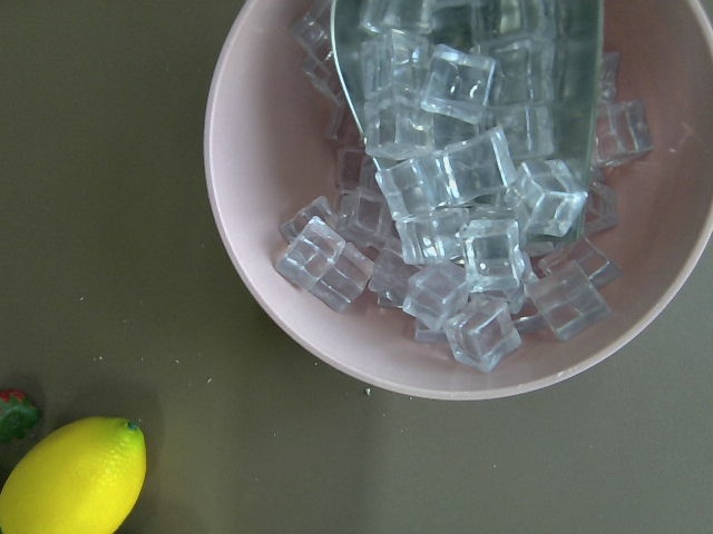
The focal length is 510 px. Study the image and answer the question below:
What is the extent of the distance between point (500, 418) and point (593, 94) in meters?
0.189

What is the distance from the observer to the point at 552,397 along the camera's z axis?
29.6cm

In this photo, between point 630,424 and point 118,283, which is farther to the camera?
point 118,283

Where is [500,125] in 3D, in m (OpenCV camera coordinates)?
(0.057, -0.056, 0.204)

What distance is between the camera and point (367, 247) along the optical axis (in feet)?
0.835

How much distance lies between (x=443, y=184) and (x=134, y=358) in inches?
9.14

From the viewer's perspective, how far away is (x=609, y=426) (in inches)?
11.52

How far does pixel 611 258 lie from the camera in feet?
0.766

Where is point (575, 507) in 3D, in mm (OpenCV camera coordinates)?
(126, 141, 297)

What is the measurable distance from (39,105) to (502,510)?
379 millimetres

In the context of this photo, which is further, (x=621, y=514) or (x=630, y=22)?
(x=621, y=514)

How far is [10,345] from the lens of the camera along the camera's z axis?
0.338 meters

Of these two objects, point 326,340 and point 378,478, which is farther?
point 378,478

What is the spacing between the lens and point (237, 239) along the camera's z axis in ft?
0.721

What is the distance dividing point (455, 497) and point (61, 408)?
0.257 meters

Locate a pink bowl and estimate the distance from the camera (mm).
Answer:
[261, 211], 245 mm

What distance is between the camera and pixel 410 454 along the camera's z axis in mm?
309

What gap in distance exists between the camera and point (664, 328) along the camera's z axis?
0.939ft
